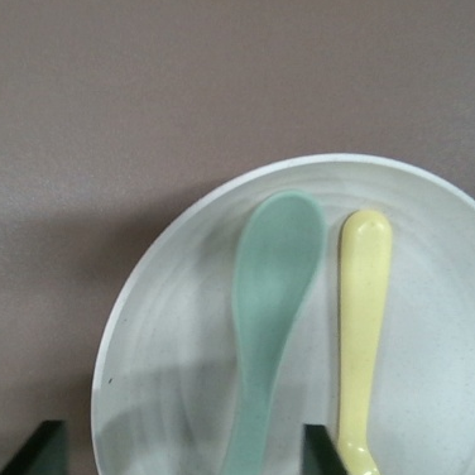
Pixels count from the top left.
Question: Suppose the picture were reflected as in a mirror. Where would the gripper sit relative to the fork at (366, 331), right or left?
Answer: Right.

Question: If the arm was aimed at the spoon at (272, 306) but stopped at the fork at (366, 331), on which side of its target did it miss, right or left?
Answer: Right.

